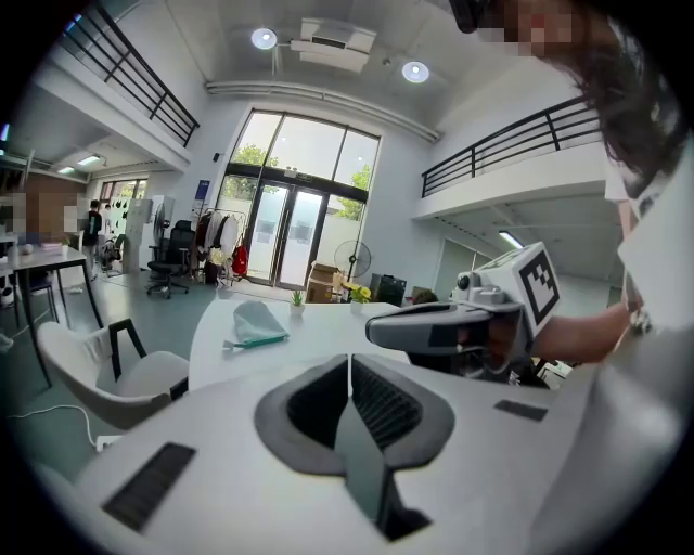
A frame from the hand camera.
**Question:** I need to know if the point at (292, 136) is closer than 2 m to the camera.
**Answer:** No.

**Question:** Depth reading at the point at (429, 272)?
**Answer:** ~4.04 m.

**Question:** How much is the distance from the point at (415, 177) to the point at (429, 272)?
**Answer:** ~2.50 m.

**Question:** Depth to the point at (255, 293), please.
**Answer:** ~2.88 m.

**Question:** Which is the closer of the two, the point at (244, 267) or the point at (321, 229)?
**Answer:** The point at (244, 267).

**Question:** distance from camera to the point at (415, 177)?
**Answer:** ~3.60 m.

**Question:** Say the depth of the point at (376, 194).
**Answer:** ~3.51 m.

